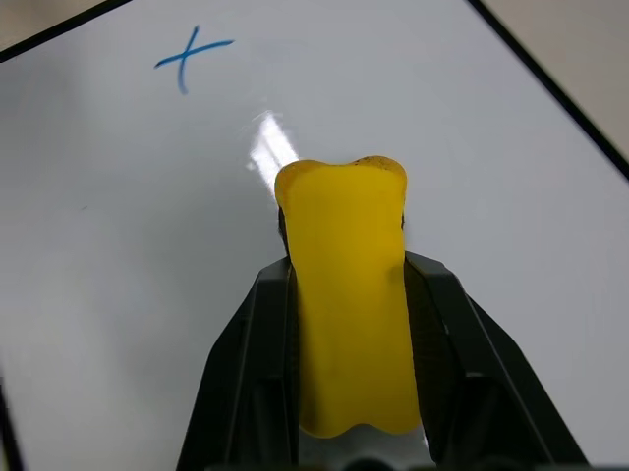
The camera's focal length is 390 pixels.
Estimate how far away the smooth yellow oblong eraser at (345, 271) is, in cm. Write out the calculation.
True size ~ 6.2 cm
Opposite edges: (339, 164), (354, 425)
Apparent size = sqrt((354 - 339)**2 + (425 - 164)**2) = 261 px
Depth = focal length * true size / apparent size = 390 * 6.2 / 261 = 9.3 cm
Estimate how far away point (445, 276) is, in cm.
8.3
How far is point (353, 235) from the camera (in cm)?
9.4
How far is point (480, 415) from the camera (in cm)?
6.4
